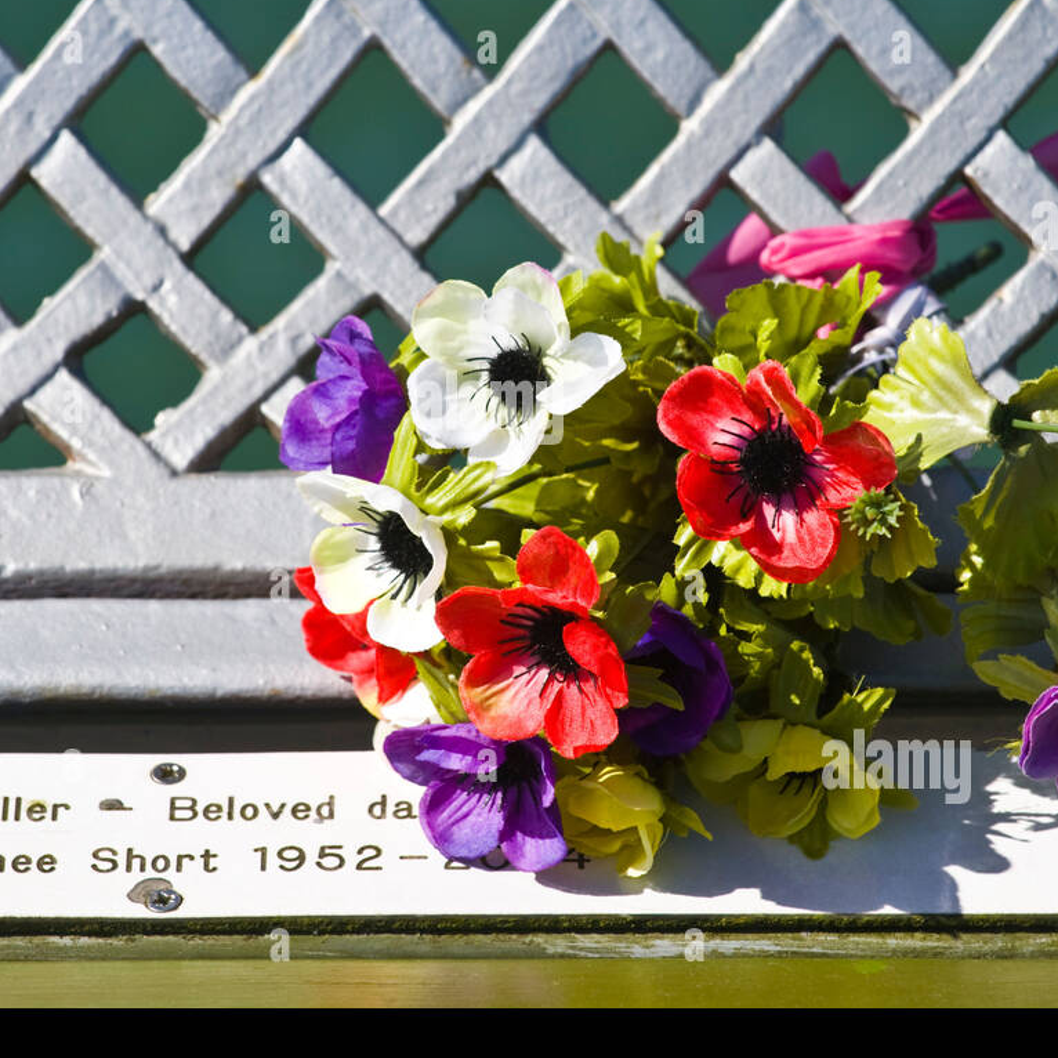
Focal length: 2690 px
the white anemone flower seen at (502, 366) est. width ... 0.044 m.
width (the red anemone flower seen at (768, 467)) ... 0.050 m.
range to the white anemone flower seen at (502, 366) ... 0.641 m.
